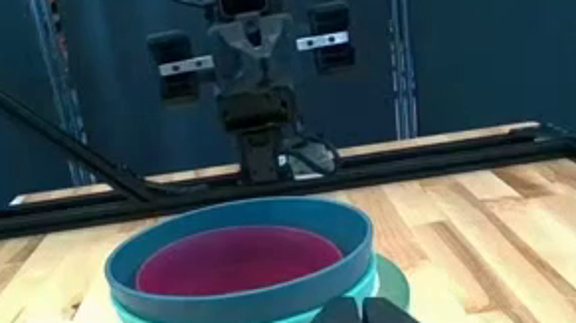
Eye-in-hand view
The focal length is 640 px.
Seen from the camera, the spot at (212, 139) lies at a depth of 168.8 cm.
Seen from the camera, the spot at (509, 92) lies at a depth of 167.6 cm.
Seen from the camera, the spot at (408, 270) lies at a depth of 53.5 cm.
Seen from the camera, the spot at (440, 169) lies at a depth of 77.6 cm.
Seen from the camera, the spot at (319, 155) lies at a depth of 79.5 cm.
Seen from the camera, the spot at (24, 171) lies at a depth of 161.8 cm.
